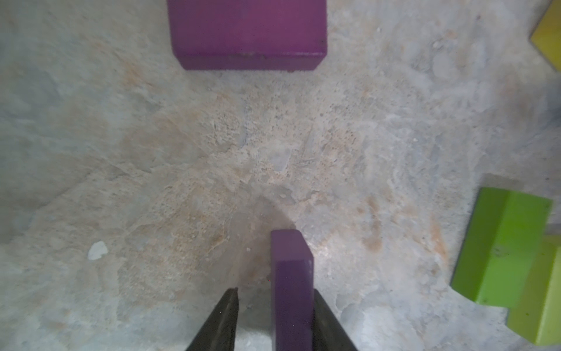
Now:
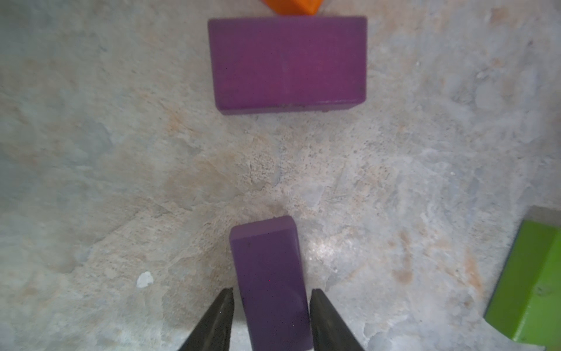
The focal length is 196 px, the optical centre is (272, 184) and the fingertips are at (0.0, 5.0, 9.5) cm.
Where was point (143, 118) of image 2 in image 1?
[96, 69]
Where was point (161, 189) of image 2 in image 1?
[116, 148]
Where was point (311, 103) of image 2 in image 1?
[273, 54]
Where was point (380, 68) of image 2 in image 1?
[343, 31]
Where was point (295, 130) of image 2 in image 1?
[260, 89]
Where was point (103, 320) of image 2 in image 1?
[48, 298]
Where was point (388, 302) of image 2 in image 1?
[359, 272]
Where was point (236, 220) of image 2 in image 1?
[200, 184]
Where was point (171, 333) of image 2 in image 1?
[129, 311]
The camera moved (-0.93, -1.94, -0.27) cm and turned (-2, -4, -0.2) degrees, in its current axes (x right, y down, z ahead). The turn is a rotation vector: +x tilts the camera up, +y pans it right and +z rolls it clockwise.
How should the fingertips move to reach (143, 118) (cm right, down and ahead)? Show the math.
Same point in image 1: (96, 69)
Lens distortion: small
Corrected for the turn = (96, 69) rotated by (2, 4, 0.2) degrees = (116, 66)
Disparity in y = 66 - 118 = -52 px
Pixels from centre = 66 - 184 = -118 px
Depth = (focal length · move down - pixels from centre · move ahead) / disparity = (196 · (-1.94) - (-118) · (-0.27)) / (-52) = (-380.24 - 31.86) / (-52) = -412.1 / (-52) = 7.9 cm
Right of the camera ≈ -5.2 cm
Down from the camera ≈ -2.5 cm
From the fingertips = (right, down, depth) - fingertips = (-5.2, -2.5, 7.9) - (0.0, 5.0, 9.5) = (-5.2, -7.5, -1.6) cm
Between the fingers? no
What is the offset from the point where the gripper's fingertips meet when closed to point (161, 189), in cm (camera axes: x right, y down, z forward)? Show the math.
Same point in image 1: (116, 148)
Lens distortion: small
Corrected for the turn = (116, 148) rotated by (2, 4, 0.2) degrees = (136, 142)
Disparity in y = 142 - 189 = -47 px
Pixels from centre = 142 - 184 = -42 px
Depth = (focal length · move down - pixels from centre · move ahead) / disparity = (196 · (-1.94) - (-42) · (-0.27)) / (-47) = (-380.24 - 11.34) / (-47) = -391.58 / (-47) = 8.3 cm
Right of the camera = (x - centre x) · depth / focal length = (161 - 272) · 8.3 / 196 = -4.7 cm
Down from the camera = (y - centre y) · depth / focal length = (189 - 184) · 8.3 / 196 = 0.2 cm
From the fingertips = (right, down, depth) - fingertips = (-4.7, 0.2, 8.3) - (0.0, 5.0, 9.5) = (-4.7, -4.8, -1.2) cm
Between the fingers? no
